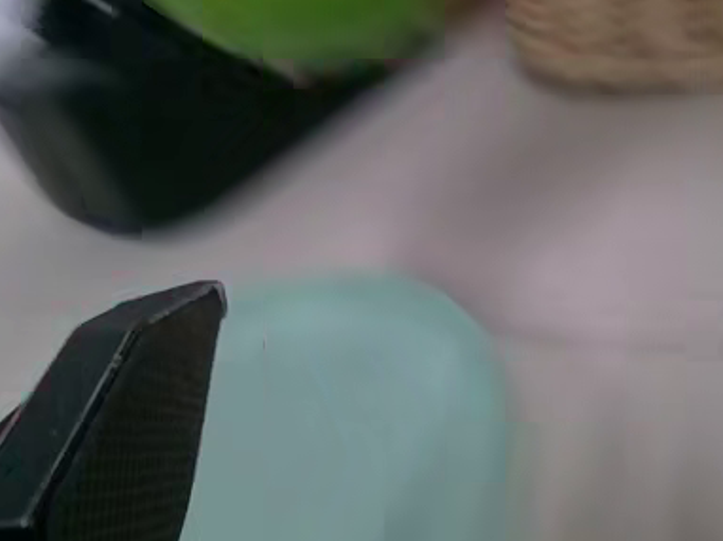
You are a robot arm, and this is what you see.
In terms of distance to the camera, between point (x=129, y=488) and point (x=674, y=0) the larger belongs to point (x=674, y=0).
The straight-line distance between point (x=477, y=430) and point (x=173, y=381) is 15.5 cm.
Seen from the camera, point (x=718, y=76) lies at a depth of 35.2 cm.
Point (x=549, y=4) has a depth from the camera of 36.0 cm.
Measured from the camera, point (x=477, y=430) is 22.2 cm away.
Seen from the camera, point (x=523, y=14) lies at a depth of 37.0 cm.
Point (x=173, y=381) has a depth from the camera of 8.2 cm.
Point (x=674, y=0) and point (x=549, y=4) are 5.7 cm apart.
